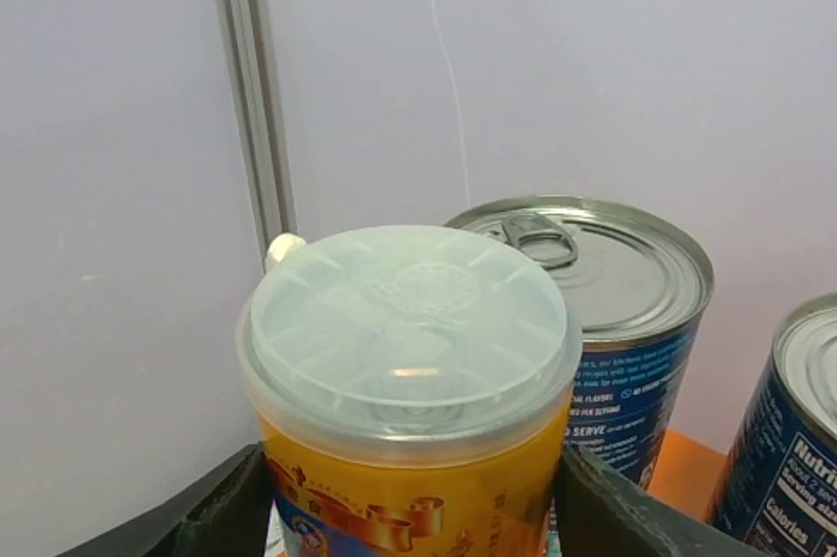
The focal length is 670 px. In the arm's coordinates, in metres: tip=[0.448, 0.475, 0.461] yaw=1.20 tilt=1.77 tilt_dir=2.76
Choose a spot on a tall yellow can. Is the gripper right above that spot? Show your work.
Tall yellow can: pixel (409, 354)
Where the gripper would land: (414, 458)
Offset right in the picture: about 0.000 m
Offset up in the picture: about -0.014 m (measured in the arm's xy plane; from this camera angle, the point appears above the landing spot)
Picture right, in the arm's axes = (cos(yaw), sin(yaw)) = (cos(1.20), sin(1.20)) = (0.362, 0.932)
Picture up, in the arm's axes = (-sin(yaw), cos(yaw)) = (-0.932, 0.362)
Move = offset right * picture right + offset up * picture up = 0.000 * (0.362, 0.932) + (-0.014) * (-0.932, 0.362) = (0.013, -0.005) m
Target = tip + move = (0.448, 0.475) + (0.013, -0.005) = (0.461, 0.470) m
Length of the move = sqrt(0.013^2 + (-0.005)^2) = 0.014 m
Lined up (within 0.02 m)? 0.014 < 0.02, so yes
